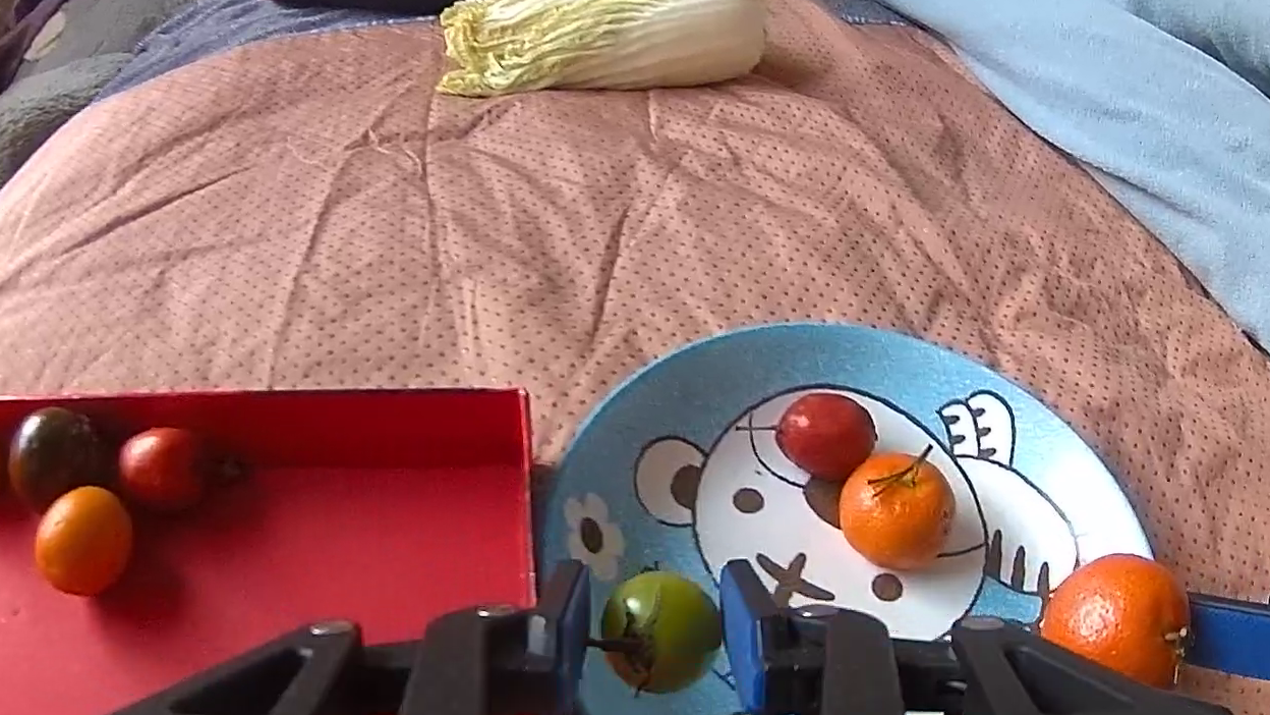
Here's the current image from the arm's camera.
Query: The pink dotted cover at x=434, y=226 from the red fruit at x=827, y=435, distance?
Result: 209 mm
Query: The large orange at x=1117, y=618 from the napa cabbage at x=601, y=33, distance?
Result: 417 mm
Query: The blue tiger plate at x=1052, y=429 from the green tomato at x=665, y=628, distance?
Result: 191 mm
Query: The red tray at x=332, y=542 from the blue blanket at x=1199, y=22, distance?
Result: 624 mm
Query: How about the green tomato, does it exceed 10 mm across? True or false?
Result: true
